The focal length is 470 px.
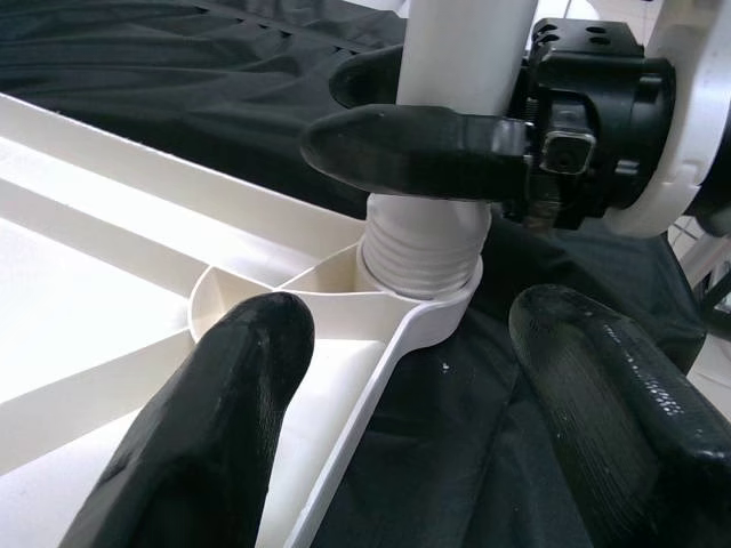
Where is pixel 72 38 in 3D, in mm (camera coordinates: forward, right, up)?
(393, -253, 199)

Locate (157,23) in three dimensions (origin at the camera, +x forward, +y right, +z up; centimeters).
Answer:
(42.0, -19.3, 22.6)

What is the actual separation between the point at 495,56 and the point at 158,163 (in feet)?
0.58

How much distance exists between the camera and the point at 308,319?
10.3 cm

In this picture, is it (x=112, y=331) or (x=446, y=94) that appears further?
(x=112, y=331)

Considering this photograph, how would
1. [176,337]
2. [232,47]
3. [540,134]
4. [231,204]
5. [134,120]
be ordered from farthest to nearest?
[232,47] > [134,120] > [231,204] > [176,337] > [540,134]

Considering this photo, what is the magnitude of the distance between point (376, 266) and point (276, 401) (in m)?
0.12

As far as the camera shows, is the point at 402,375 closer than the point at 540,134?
No

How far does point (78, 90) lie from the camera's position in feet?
1.09

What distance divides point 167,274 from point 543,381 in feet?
0.58

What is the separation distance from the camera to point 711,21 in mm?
113

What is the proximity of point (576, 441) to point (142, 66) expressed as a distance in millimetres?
403

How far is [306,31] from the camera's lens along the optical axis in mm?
417

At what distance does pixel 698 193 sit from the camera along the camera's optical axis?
127 millimetres

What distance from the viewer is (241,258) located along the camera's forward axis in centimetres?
22.5

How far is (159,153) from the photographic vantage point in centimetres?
23.4

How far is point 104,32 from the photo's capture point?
0.40 meters

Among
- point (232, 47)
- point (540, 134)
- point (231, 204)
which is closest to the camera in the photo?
point (540, 134)

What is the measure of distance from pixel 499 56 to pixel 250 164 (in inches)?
7.18

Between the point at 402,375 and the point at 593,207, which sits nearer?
the point at 593,207

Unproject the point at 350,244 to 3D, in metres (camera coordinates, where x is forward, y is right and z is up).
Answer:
(0.216, -0.009, 0.012)

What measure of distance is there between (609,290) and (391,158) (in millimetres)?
164

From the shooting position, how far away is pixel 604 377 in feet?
0.22
